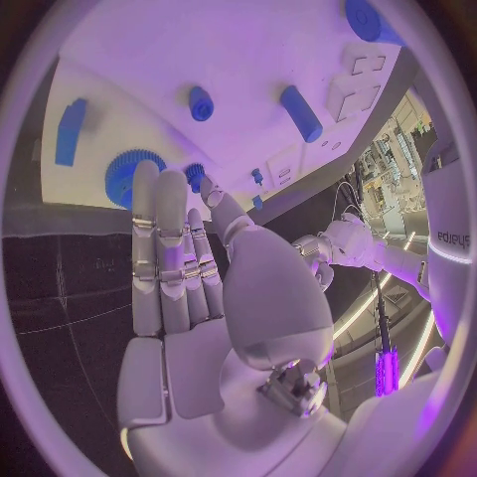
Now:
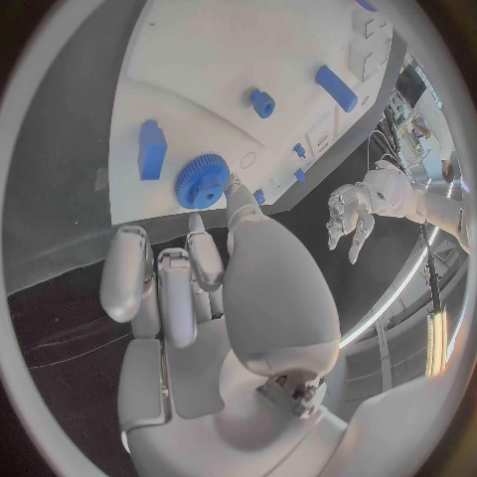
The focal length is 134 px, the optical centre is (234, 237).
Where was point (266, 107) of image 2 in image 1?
[204, 109]
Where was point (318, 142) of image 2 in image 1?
[279, 174]
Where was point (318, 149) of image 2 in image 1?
[279, 181]
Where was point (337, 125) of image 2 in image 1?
[302, 162]
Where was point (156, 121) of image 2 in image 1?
[86, 101]
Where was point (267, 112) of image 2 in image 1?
[203, 115]
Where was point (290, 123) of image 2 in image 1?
[244, 141]
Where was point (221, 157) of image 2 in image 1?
[159, 157]
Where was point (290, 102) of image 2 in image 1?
[245, 116]
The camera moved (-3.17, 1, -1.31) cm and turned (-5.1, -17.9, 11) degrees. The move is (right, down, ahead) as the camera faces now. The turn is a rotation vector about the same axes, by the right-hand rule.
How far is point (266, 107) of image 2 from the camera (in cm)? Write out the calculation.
Same point in image 1: (204, 109)
Lens distortion: too large to triangulate
Estimated depth ≈ 7.5 cm
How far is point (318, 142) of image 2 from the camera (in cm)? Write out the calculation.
Same point in image 1: (279, 174)
Lens distortion: too large to triangulate
Estimated depth ≈ 19.6 cm
